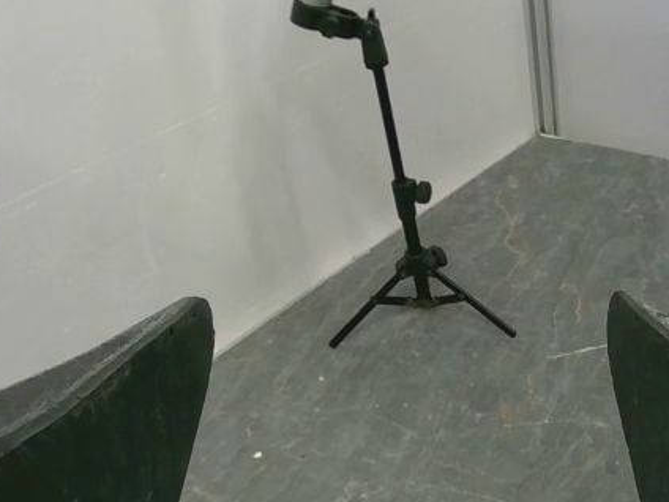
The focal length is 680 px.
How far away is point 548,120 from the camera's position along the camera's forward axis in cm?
101.7

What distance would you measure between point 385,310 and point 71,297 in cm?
30.7

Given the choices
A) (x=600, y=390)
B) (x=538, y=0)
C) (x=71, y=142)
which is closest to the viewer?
(x=600, y=390)

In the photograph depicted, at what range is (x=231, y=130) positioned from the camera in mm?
715

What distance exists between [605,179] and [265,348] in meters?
0.481

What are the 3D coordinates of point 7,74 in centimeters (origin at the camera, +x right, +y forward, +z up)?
(-26.2, 57.8, 14.3)

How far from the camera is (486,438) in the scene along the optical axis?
1.846 feet

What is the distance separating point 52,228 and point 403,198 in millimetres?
314

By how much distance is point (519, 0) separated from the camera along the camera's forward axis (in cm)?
92.7

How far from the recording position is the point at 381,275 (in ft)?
2.605

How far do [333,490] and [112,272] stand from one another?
0.296 meters

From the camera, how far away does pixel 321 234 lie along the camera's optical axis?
82.6cm

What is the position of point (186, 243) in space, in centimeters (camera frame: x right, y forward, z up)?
(-14.8, 72.0, 0.8)

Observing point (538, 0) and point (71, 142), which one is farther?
point (538, 0)

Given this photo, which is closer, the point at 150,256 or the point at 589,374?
the point at 589,374

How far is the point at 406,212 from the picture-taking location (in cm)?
65.4

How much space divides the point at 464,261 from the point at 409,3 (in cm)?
31.8

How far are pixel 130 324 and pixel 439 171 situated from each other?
44.4 cm

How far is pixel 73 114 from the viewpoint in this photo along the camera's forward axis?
61.8 cm

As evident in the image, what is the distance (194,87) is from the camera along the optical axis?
0.679m

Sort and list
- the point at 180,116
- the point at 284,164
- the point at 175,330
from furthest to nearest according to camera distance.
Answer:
the point at 284,164 > the point at 180,116 > the point at 175,330

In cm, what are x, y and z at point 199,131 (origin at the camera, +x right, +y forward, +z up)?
(-13.2, 69.5, 11.9)

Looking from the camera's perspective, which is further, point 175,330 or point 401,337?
point 401,337
